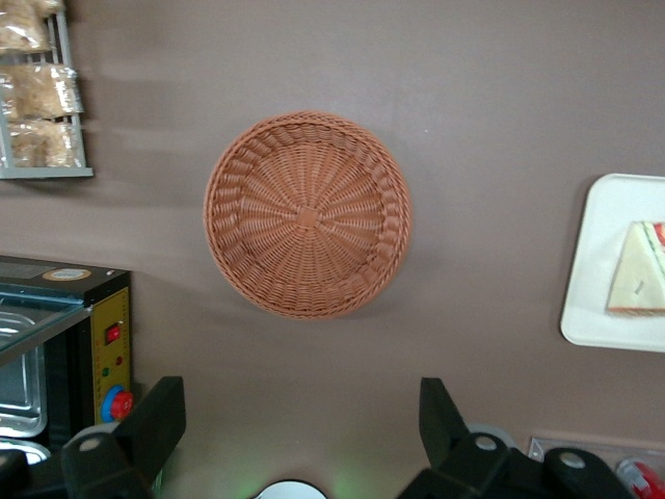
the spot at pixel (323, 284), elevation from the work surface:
1.8 centimeters.
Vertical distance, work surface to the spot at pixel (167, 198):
0.0 centimeters.
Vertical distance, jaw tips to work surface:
46.8 centimeters.
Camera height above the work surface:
61.5 centimeters.
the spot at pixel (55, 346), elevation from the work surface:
13.2 centimeters.
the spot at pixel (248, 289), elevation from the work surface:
4.8 centimeters.
